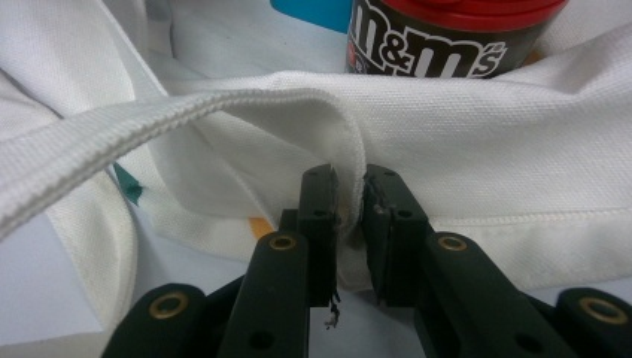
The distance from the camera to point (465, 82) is 9.3 cm.
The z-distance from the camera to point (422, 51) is 9.3 cm.
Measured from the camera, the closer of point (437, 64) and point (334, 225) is point (334, 225).
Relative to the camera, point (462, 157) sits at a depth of 9.7 cm.
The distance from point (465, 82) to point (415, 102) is 1.5 cm.
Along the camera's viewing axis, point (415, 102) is 9.5 cm out.
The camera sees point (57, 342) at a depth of 10.4 cm.
